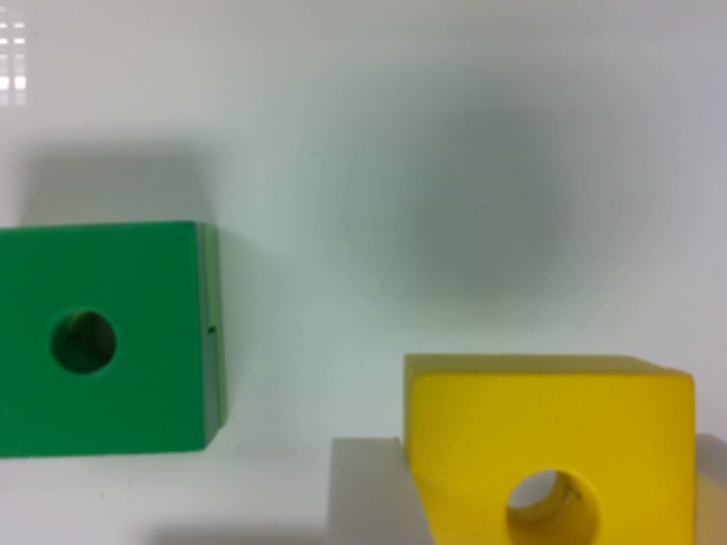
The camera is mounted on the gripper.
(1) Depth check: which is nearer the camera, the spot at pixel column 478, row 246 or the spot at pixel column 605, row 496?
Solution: The spot at pixel column 605, row 496.
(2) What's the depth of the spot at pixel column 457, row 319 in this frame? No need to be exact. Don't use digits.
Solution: Twenty-one centimetres.
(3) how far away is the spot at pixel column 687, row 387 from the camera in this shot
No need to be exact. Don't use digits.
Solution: Twelve centimetres.
